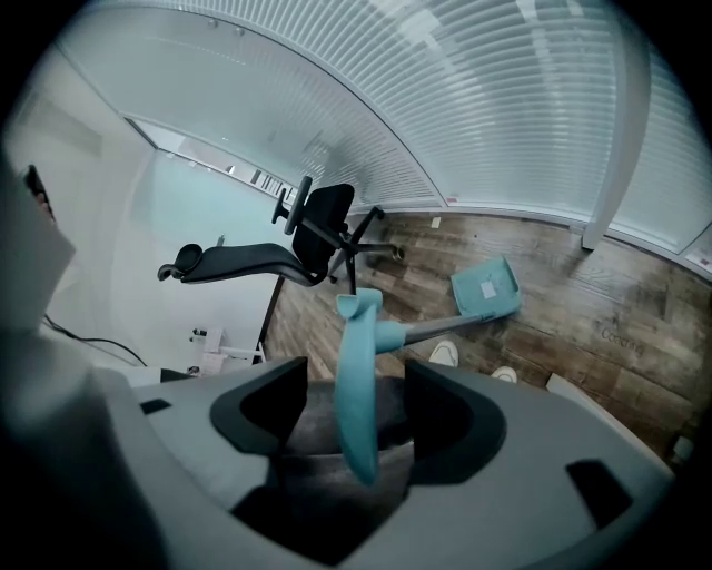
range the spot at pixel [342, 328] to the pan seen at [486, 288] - 2.9ft
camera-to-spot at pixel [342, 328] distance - 3.7ft
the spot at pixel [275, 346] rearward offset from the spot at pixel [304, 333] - 1.4ft
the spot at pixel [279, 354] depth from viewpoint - 5.8ft
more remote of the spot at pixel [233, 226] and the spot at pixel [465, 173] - the spot at pixel [233, 226]
